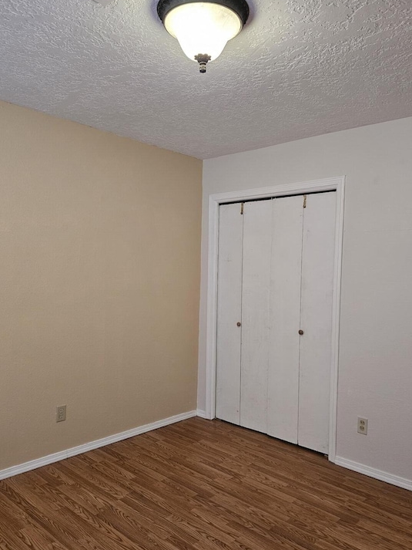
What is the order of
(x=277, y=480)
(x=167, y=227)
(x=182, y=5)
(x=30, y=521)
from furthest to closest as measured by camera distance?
(x=167, y=227) > (x=277, y=480) > (x=30, y=521) > (x=182, y=5)

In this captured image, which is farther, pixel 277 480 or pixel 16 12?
pixel 277 480

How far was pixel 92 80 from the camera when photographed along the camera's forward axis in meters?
2.57

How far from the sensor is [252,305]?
393 centimetres

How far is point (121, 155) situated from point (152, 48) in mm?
1550

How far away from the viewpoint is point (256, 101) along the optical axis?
279 cm

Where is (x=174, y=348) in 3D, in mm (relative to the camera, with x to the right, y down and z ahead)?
(-302, 705, 4103)

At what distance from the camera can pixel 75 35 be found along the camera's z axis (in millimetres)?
2075

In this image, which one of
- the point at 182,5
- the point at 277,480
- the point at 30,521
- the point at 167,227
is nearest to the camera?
the point at 182,5

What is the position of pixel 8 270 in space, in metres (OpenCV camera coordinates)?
(-1.36, -0.03, 2.98)

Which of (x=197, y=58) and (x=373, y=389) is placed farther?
(x=373, y=389)

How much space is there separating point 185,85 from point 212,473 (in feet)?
8.54

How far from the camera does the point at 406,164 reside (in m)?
2.96

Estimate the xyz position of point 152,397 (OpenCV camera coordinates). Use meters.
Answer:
(-0.49, 1.13, 3.91)

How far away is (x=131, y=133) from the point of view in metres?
3.55

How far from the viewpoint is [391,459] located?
2.96 metres

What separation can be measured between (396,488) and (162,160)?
10.6 ft

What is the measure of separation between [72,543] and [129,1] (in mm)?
2594

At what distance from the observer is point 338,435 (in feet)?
10.6

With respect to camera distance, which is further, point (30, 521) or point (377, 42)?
point (30, 521)

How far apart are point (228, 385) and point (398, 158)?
2.47 m

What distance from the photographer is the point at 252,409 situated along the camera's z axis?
12.8 ft

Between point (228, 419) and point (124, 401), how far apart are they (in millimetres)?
1067
